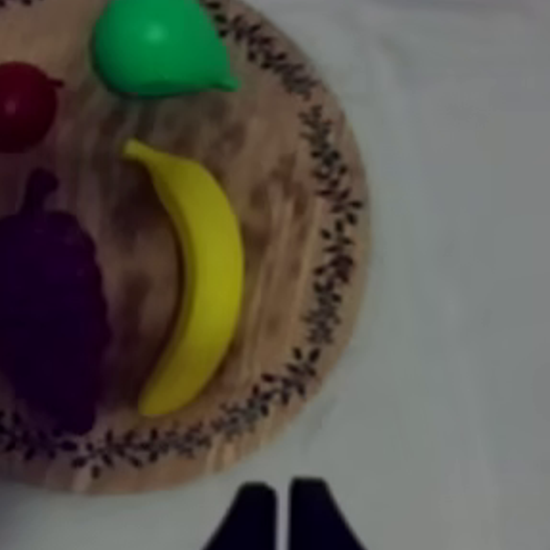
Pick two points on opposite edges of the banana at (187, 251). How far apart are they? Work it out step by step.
Real size ≈ 12.8 cm
Opposite edges: (182, 157), (195, 400)
Size in the image = √((195 - 182)² + (400 - 157)²) = 243 px
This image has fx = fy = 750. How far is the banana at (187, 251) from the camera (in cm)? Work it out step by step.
Depth = focal length × real size / size in the image = 750 × 12.8 / 243 = 39.5 cm
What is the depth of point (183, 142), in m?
0.409
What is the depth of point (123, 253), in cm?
39.1
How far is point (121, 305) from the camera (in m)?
0.389
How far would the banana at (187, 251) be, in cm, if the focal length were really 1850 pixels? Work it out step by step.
Depth = focal length × real size / size in the image = 1850 × 12.8 / 243 = 97.4 cm
